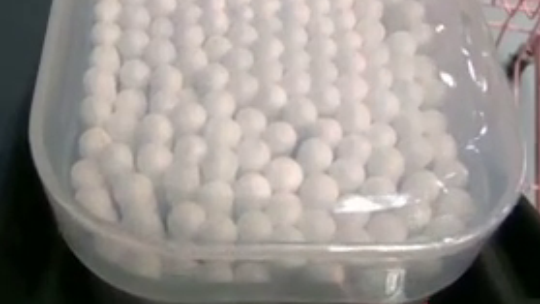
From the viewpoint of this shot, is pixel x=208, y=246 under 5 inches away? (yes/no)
yes
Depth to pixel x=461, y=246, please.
approx. 3.5 inches
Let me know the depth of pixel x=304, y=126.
approx. 3.6 inches
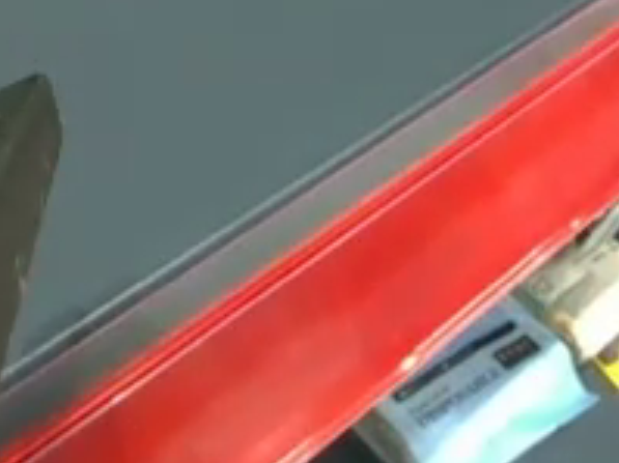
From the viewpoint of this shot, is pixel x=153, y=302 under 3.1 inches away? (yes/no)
no
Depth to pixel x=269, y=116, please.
approx. 8.6 inches
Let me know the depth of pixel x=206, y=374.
approx. 7.6 inches
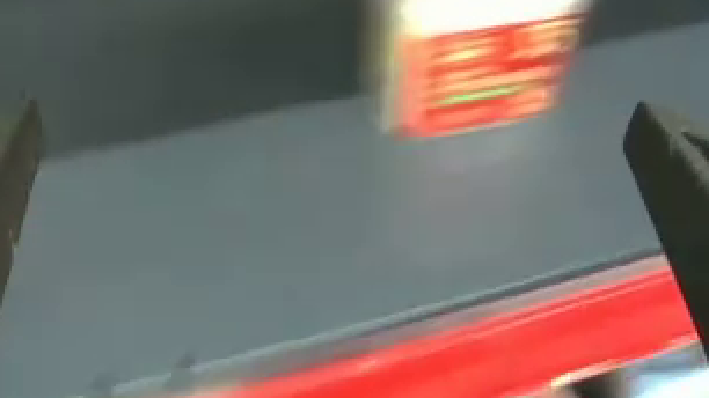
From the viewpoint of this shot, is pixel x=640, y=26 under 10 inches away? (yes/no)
no
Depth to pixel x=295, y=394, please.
approx. 11.5 inches
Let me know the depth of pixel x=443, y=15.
approx. 12.7 inches
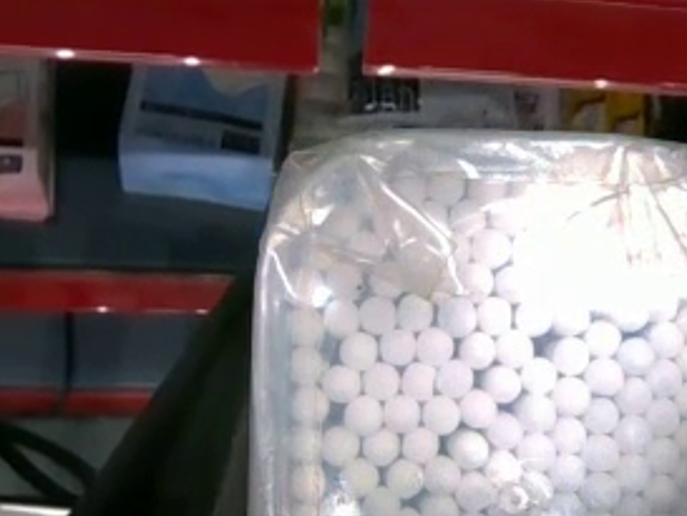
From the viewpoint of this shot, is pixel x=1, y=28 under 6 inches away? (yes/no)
no
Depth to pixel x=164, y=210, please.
approx. 27.4 inches
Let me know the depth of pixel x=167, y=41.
approx. 12.2 inches
